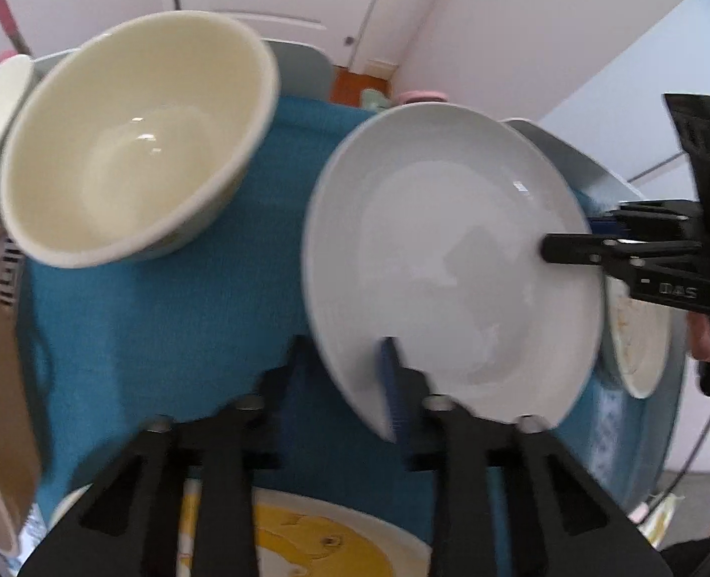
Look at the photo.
### Measure how far point x=249, y=64 and point x=140, y=217 are from each other. (Unit: inches) Tell me briefly.
The distance of point x=249, y=64 from point x=140, y=217 is about 3.5 inches.

### the camera and point x=428, y=61 more than 40 inches apart? Reply YES or NO.
NO

### whether point x=249, y=64 is farther from the viewer than point x=371, y=60
Reply YES or NO.
NO

### I need the actual distance from point x=428, y=61 to point x=88, y=177, not the on-screen one. (Unit: inches) Tell me briefly.
The direct distance between point x=428, y=61 and point x=88, y=177 works out to 37.4 inches.

### Need depth of point x=140, y=217 from the camera. (Unit: inches) Tell me briefly.
In this image, the depth of point x=140, y=217 is roughly 4.6 inches.

### Determine whether point x=345, y=362 is positioned at a distance of less than 9 inches from the camera. Reply YES or NO.
YES

### How far away from the viewer does point x=88, y=177 sit (inches)? Tell me briefly.
The z-distance from the camera to point x=88, y=177 is 4.1 inches.

